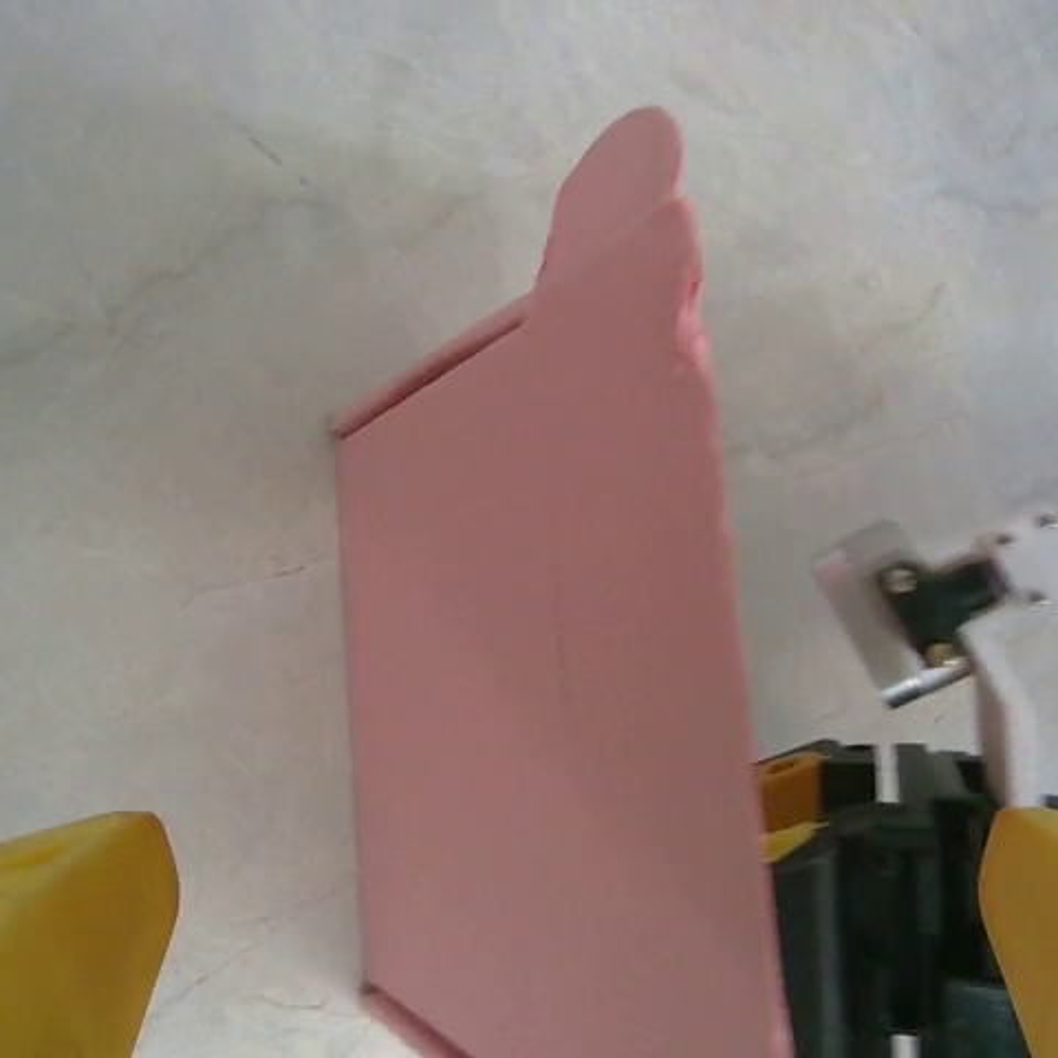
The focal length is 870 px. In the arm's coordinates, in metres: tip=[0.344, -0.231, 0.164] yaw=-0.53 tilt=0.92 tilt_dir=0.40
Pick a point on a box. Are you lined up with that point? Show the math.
Box: at (536, 706)
Spot straight below the gripper: (196, 796)
Gap right in the picture ~ 0.033 m
Gap up in the picture ~ 0.018 m
Picture right, in the arm's axes = (cos(yaw), sin(yaw)) = (cos(-0.53), sin(-0.53)) = (0.863, -0.506)
Picture up, in the arm's axes = (-sin(yaw), cos(yaw)) = (0.506, 0.863)
Move = gap right * picture right + gap up * picture up = 0.033 * (0.863, -0.506) + 0.018 * (0.506, 0.863) = (0.038, -0.001) m
New position = tip + move = (0.344, -0.231) + (0.038, -0.001) = (0.382, -0.232) m
Length of the move = sqrt(0.038**2 + (-0.001)**2) = 0.038 m
Lined up (within 0.02 m)? 0.038 >= 0.02, so no
